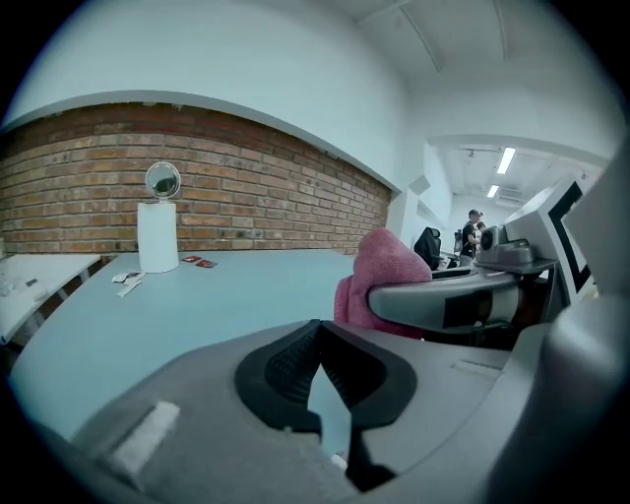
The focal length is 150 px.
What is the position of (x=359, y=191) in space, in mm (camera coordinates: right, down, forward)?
(365, -495, 1204)

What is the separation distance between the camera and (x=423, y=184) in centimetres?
140.6

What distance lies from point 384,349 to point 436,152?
12.660ft

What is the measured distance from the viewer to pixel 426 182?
1.383 metres

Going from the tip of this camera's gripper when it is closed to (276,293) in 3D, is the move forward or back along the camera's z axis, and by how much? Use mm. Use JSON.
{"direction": "forward", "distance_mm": 274}

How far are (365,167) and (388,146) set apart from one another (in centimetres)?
43.2

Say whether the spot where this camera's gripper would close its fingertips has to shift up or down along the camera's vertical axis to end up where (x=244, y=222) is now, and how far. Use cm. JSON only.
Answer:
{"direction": "up", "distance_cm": 18.6}

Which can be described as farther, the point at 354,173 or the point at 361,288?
the point at 354,173

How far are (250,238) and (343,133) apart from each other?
0.852m

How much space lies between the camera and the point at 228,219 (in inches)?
25.90

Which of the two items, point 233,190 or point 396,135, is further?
point 396,135

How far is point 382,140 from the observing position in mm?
1053

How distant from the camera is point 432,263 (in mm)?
2041

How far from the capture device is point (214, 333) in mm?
210

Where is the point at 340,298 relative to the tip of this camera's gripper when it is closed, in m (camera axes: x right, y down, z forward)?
(0.013, -0.006, 0.025)

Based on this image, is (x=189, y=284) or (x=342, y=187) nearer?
(x=189, y=284)

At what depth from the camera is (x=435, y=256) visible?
204.2 centimetres

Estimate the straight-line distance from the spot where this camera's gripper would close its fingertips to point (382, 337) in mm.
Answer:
45

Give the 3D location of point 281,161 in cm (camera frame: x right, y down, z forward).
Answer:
(-20.2, -48.5, 74.5)

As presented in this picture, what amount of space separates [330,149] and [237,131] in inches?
21.09

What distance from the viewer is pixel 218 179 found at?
0.581 m

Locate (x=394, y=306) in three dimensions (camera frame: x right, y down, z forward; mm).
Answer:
(51, 39, 89)

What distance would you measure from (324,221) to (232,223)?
597 millimetres

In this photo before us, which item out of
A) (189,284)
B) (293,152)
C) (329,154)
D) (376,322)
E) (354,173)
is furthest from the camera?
(354,173)

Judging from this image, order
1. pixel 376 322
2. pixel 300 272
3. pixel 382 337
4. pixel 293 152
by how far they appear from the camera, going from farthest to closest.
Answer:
pixel 293 152
pixel 300 272
pixel 376 322
pixel 382 337

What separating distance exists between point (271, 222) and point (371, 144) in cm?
96.8

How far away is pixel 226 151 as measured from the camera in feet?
1.858
